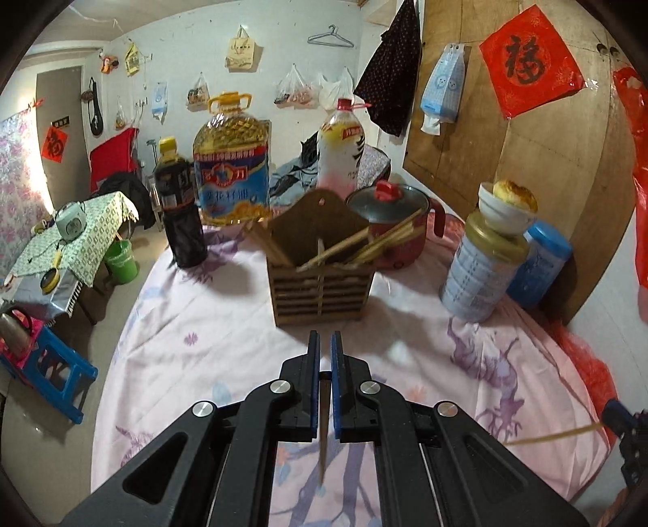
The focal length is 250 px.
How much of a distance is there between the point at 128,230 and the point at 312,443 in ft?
8.188

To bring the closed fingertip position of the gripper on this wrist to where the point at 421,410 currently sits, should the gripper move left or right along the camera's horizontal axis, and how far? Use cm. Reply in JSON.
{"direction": "right", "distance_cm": 3.2}

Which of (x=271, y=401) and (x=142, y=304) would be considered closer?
(x=271, y=401)

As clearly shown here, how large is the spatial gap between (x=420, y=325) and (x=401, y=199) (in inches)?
9.17

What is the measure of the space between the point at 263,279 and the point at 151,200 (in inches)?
84.05

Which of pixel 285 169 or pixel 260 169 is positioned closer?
pixel 260 169

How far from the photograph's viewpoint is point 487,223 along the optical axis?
0.346m

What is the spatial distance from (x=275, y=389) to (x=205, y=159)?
19.56 inches

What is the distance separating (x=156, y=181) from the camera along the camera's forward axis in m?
0.351

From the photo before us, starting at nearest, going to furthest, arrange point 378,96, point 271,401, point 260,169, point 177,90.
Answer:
point 271,401 → point 260,169 → point 378,96 → point 177,90

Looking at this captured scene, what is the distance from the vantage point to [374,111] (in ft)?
3.576

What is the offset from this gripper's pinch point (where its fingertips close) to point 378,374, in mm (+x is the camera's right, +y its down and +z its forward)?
(77, 107, 205)

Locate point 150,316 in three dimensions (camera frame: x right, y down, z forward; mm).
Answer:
(-310, 72, 359)

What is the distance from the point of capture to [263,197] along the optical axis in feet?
1.719

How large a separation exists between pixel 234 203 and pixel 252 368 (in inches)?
13.44

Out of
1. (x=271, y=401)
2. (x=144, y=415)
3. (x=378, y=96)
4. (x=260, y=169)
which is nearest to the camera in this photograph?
(x=271, y=401)

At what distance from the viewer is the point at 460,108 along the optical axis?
2.189 ft

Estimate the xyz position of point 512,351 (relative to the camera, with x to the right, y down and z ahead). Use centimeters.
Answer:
(34.9, 14.1, 35.2)

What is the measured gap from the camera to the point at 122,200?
4.318 feet

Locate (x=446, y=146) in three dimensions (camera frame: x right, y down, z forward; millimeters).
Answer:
(482, -514, 814)

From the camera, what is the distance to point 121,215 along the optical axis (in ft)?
4.388

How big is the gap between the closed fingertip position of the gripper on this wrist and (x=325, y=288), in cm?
22.0

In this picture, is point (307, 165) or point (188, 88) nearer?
point (307, 165)

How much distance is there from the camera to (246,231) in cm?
24.0

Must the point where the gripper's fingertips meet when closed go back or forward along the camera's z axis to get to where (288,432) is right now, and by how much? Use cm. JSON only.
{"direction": "back", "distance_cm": 6.6}

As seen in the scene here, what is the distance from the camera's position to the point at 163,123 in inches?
69.25

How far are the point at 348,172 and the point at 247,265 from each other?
296 mm
